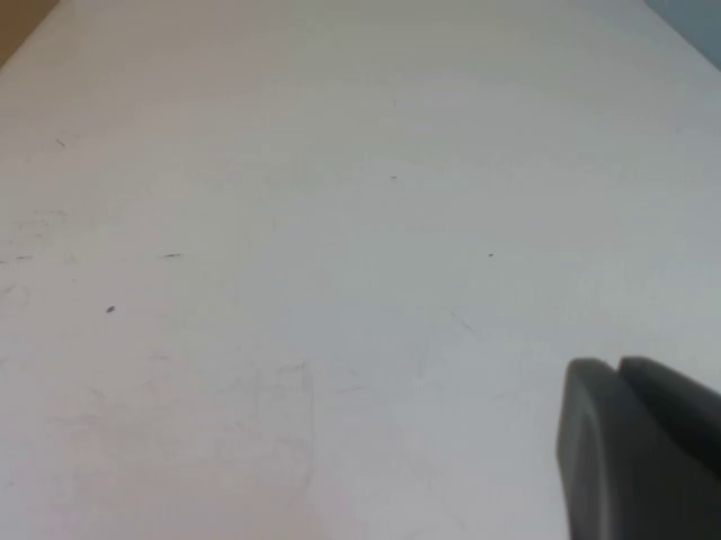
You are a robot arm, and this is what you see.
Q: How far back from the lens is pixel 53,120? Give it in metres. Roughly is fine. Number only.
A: 0.47
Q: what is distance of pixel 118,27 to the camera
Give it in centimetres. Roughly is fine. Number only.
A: 59
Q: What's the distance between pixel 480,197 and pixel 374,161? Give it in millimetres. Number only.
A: 73
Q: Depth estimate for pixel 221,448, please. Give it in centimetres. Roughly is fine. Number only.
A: 27
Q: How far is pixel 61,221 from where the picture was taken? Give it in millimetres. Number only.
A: 384
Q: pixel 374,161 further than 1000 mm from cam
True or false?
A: False
